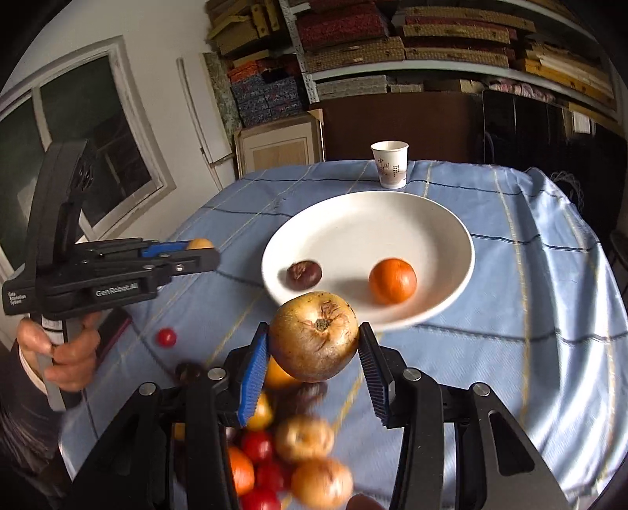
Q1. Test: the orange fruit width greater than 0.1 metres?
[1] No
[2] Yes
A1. 1

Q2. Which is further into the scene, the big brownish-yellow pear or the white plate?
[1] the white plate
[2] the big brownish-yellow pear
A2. 1

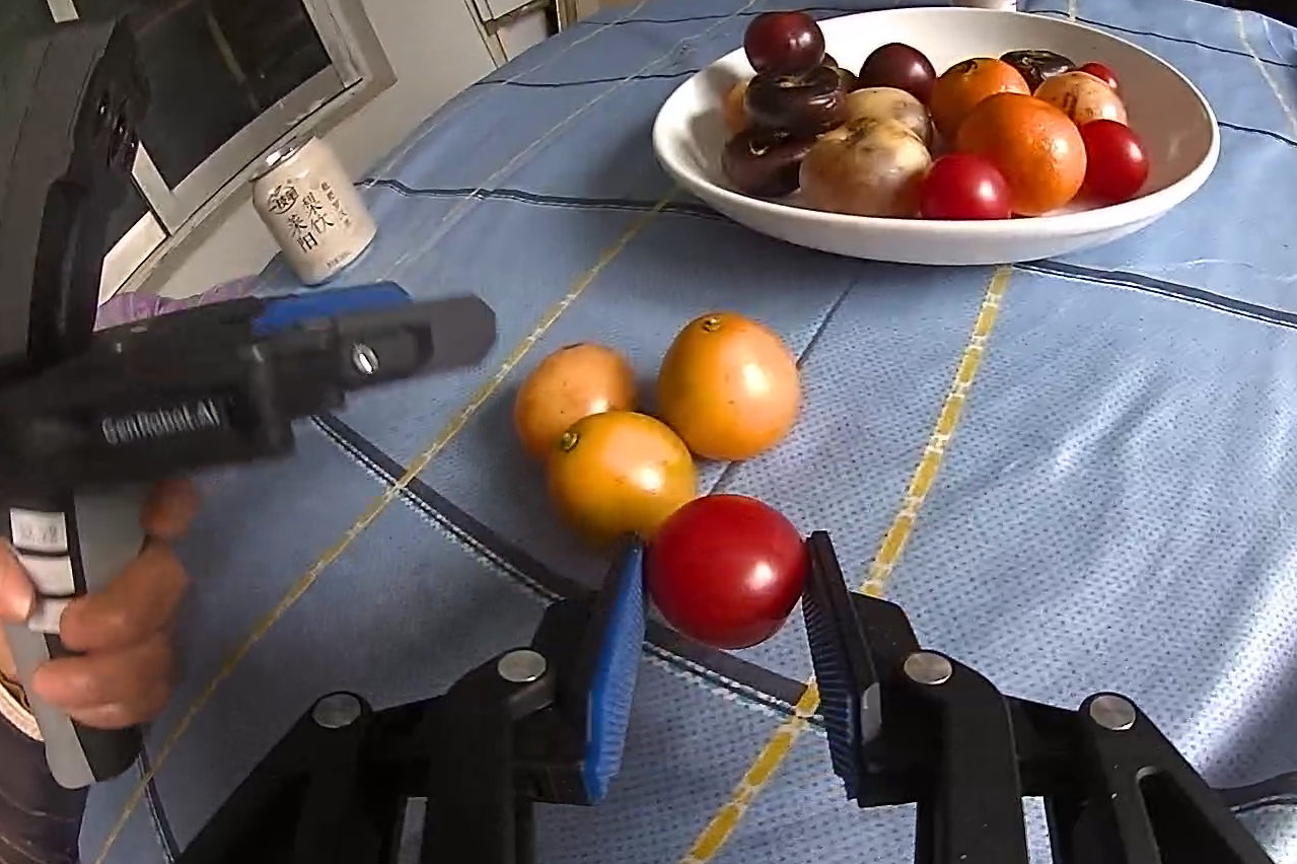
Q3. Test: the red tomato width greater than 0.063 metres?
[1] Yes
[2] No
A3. 2

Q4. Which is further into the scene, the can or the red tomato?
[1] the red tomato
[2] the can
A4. 2

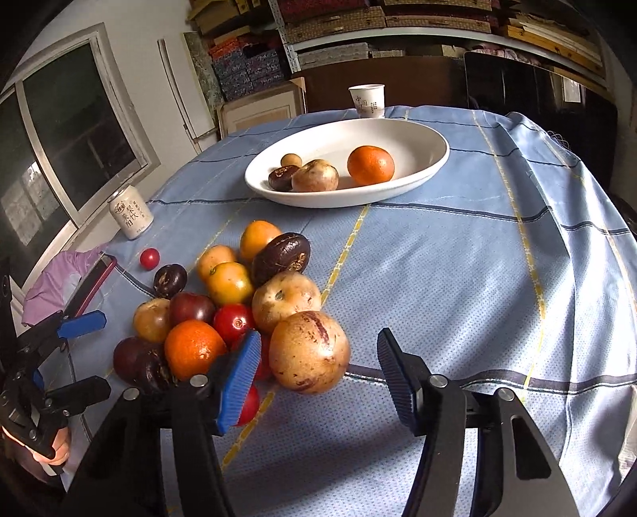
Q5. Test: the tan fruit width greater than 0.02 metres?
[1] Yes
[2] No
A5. 1

